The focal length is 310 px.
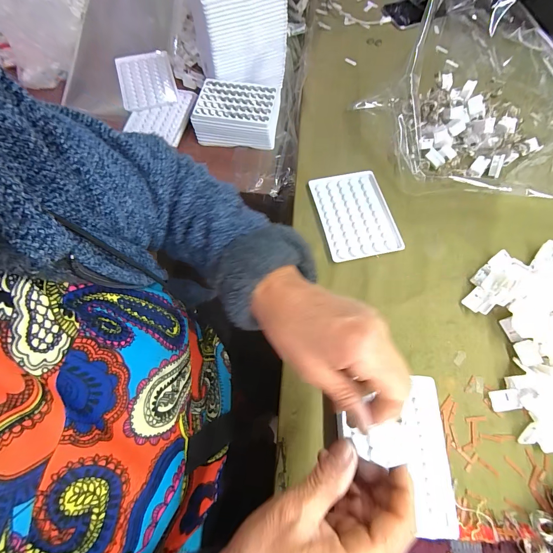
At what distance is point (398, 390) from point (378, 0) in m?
0.768

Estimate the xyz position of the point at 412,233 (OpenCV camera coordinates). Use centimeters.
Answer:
(17.7, -5.6, 40.1)

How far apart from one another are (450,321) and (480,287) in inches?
2.22

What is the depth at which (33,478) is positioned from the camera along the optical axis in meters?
0.175

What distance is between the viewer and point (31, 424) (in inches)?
6.88

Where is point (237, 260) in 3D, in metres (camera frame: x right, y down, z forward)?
(-0.029, -0.012, 0.234)

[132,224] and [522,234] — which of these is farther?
[522,234]

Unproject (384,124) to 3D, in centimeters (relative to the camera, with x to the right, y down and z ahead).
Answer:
(16.7, -23.6, 47.5)

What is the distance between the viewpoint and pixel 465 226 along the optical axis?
0.404 metres

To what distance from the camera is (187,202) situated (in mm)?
299

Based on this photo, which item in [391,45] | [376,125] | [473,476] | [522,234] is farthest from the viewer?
[391,45]

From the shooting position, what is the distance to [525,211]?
0.421 meters

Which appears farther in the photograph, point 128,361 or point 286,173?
point 286,173

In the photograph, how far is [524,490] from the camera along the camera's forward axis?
29.7cm

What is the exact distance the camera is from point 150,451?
249 mm

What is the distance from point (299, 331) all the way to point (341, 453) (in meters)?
0.078

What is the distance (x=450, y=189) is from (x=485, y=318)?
0.580 feet

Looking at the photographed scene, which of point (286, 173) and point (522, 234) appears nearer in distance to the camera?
point (522, 234)

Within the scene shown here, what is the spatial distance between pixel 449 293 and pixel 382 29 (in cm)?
53.1

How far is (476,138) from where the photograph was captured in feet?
1.455

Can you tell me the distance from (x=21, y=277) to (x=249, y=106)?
1.365 feet

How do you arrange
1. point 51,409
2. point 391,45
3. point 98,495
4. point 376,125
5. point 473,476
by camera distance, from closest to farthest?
1. point 51,409
2. point 98,495
3. point 473,476
4. point 376,125
5. point 391,45

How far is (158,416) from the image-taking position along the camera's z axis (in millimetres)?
266
